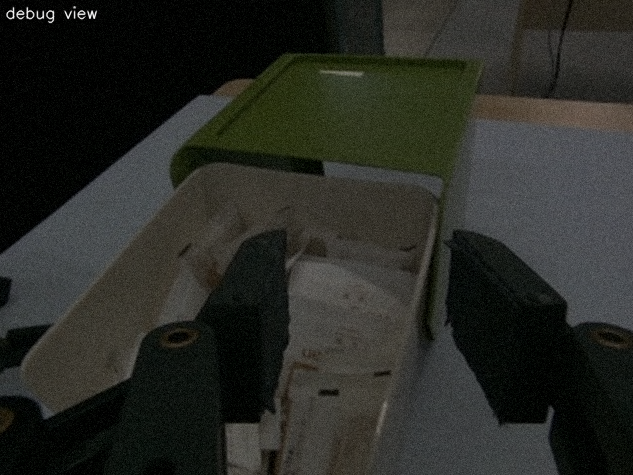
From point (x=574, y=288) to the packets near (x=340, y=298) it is 17 centimeters.
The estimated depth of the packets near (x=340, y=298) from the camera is 21 centimeters.
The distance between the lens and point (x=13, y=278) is 37 centimeters.
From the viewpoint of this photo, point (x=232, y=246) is 22 centimeters away.
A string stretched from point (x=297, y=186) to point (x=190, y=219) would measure 6 centimeters.
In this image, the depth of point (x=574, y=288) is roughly 28 centimeters.
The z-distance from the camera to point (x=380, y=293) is 21 centimeters.
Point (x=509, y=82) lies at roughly 162 centimeters from the camera.
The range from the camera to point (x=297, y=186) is 22 centimeters.
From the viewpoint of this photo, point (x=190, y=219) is 23 centimeters away.
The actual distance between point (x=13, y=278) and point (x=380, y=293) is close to 32 centimeters.
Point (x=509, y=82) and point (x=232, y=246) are 172 centimeters apart.
